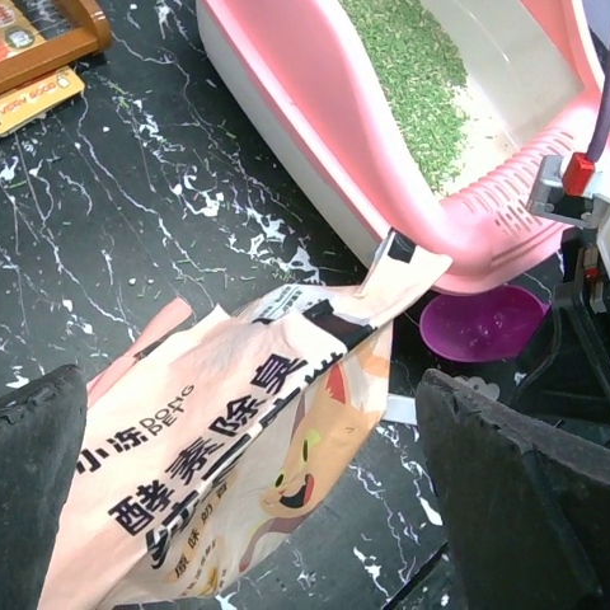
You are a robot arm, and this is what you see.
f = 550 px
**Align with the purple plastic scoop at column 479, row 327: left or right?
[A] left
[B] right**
B

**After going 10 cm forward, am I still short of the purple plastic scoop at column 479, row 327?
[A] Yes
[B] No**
A

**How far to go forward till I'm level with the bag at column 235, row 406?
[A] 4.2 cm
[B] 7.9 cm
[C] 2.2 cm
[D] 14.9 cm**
A

